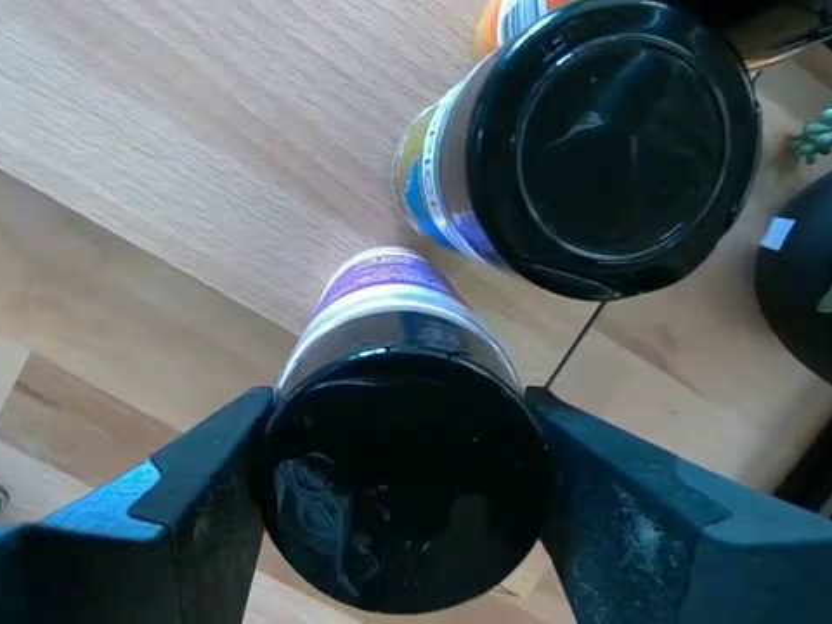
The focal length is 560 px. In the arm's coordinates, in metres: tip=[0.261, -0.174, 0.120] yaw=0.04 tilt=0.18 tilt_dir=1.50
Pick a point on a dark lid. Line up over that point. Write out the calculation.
Dark lid: pixel (406, 482)
Going straight down, the gripper lands at: (399, 409)
Gap right in the image ≈ -0.002 m
Gap up in the image ≈ -0.001 m
Image right, in the arm's axes = (cos(yaw), sin(yaw)) = (cos(0.04), sin(0.04)) = (0.999, 0.040)
Image up, in the arm's axes = (-sin(yaw), cos(yaw)) = (-0.040, 0.999)
Move = gap right · image right + gap up · image up = -0.002 · (0.999, 0.040) + (-0.001) · (-0.040, 0.999) = (-0.002, -0.001) m
Target = tip + move = (0.261, -0.174) + (-0.002, -0.001) = (0.259, -0.175) m
Length of the move = √((-0.002)² + (-0.001)²) = 0.002 m
Lined up to begin with (within 0.02 m)? 0.002 < 0.02, so yes
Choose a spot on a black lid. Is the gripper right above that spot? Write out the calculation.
Black lid: pixel (614, 144)
Going straight down, the gripper lands at: (399, 409)
Gap right in the image ≈ 0.027 m
Gap up in the image ≈ 0.047 m
Image right, in the arm's axes = (cos(yaw), sin(yaw)) = (cos(0.04), sin(0.04)) = (0.999, 0.040)
Image up, in the arm's axes = (-sin(yaw), cos(yaw)) = (-0.040, 0.999)
Move = gap right · image right + gap up · image up = 0.027 · (0.999, 0.040) + 0.047 · (-0.040, 0.999) = (0.025, 0.048) m
Target = tip + move = (0.261, -0.174) + (0.025, 0.048) = (0.286, -0.126) m
Length of the move = √(0.025² + 0.048²) = 0.054 m
Lined up (within 0.02 m)? 0.054 ≥ 0.02, so no
